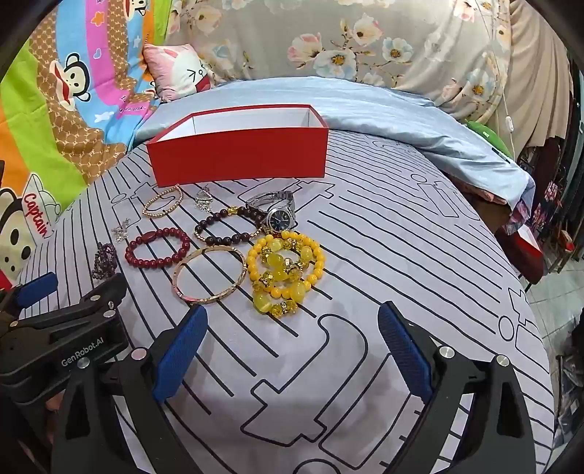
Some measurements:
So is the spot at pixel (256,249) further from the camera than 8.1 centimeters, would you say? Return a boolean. True
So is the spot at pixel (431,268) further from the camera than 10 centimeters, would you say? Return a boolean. True
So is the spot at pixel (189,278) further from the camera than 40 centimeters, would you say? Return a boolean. False
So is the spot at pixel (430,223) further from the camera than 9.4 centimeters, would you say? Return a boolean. True
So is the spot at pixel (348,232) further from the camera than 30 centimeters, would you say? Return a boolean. False
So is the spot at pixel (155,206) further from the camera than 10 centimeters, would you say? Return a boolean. True
